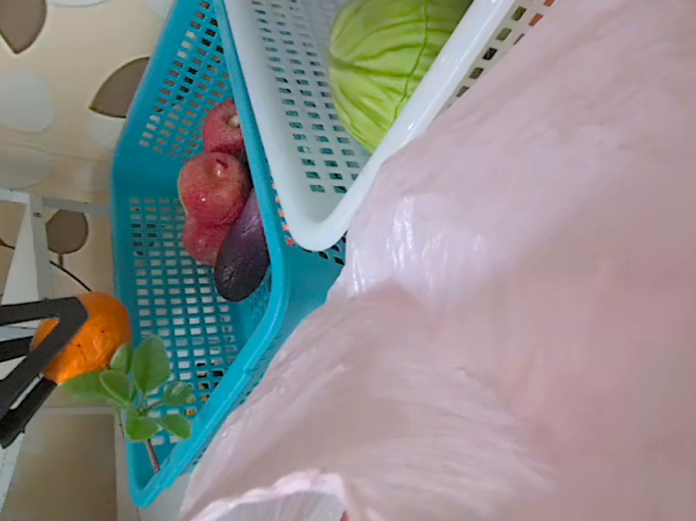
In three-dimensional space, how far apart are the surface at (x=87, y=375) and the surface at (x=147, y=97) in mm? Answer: 294
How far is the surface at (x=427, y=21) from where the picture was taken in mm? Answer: 341
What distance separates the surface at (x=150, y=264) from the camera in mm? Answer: 651
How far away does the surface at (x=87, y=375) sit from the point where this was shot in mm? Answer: 456
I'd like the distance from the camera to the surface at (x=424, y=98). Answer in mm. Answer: 281
